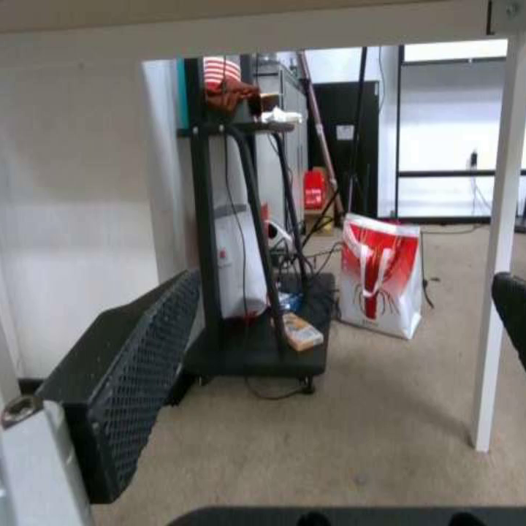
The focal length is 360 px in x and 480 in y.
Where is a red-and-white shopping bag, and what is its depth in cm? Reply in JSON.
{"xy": [380, 285], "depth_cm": 126.9}
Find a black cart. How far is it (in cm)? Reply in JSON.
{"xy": [256, 344], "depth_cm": 111.0}
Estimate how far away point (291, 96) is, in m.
2.062
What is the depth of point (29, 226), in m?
0.928
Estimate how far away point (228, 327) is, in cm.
120.2
